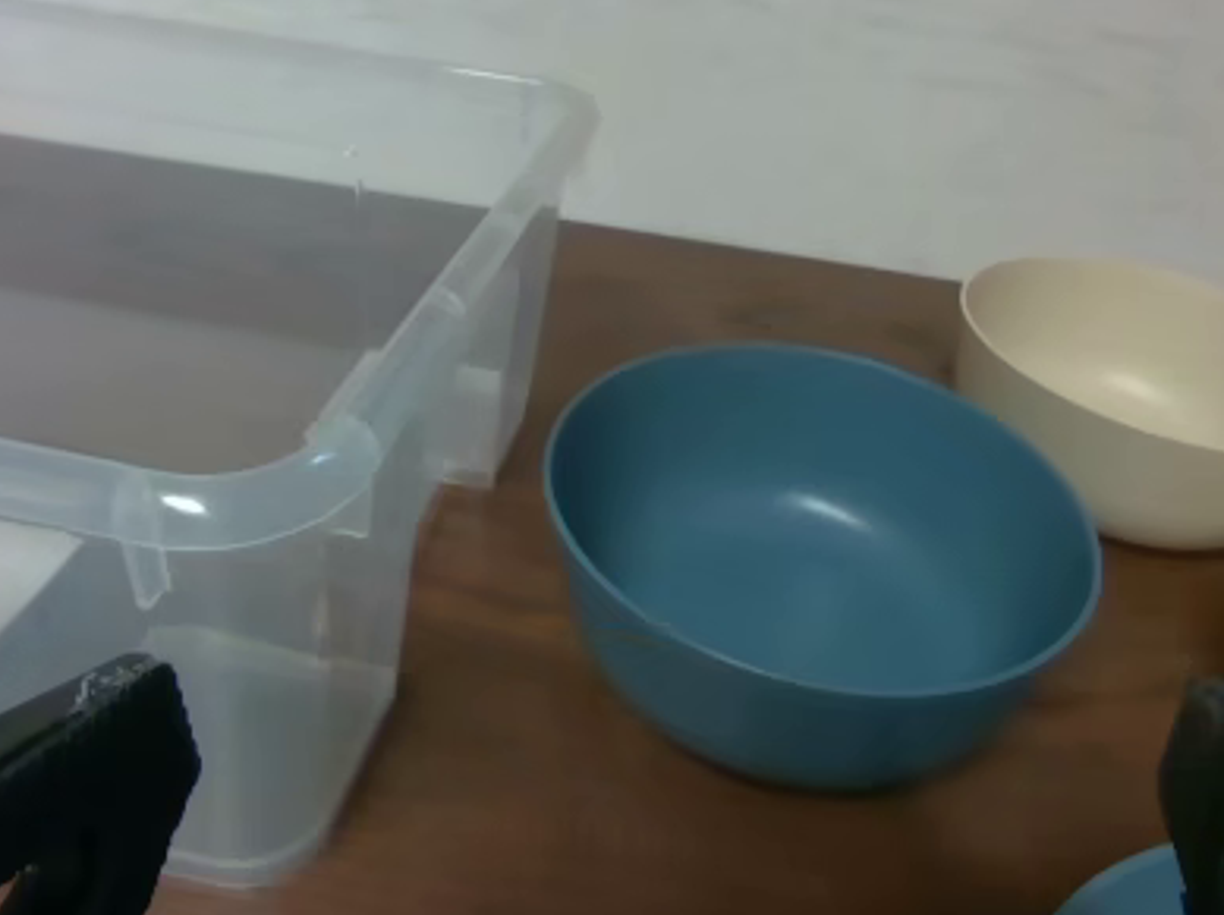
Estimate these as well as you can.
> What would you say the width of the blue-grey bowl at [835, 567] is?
I'd put it at 6.4 inches.
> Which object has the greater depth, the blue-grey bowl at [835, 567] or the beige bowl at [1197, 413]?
The beige bowl is further.
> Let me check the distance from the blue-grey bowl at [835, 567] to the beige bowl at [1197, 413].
Approximately 8.9 inches.
